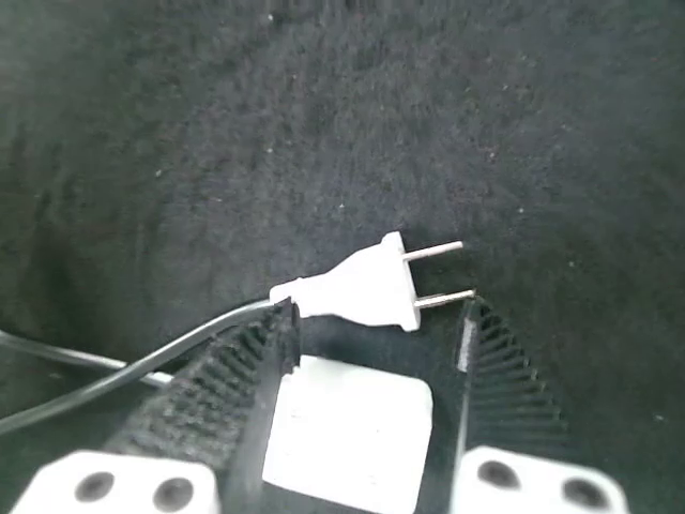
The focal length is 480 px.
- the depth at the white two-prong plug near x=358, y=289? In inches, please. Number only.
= 5.0
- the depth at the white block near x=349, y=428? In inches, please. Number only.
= 5.2
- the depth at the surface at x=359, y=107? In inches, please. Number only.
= 5.0
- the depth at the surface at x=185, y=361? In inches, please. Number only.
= 5.7
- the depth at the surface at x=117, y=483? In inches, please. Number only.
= 2.9
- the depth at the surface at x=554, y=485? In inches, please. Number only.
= 2.9
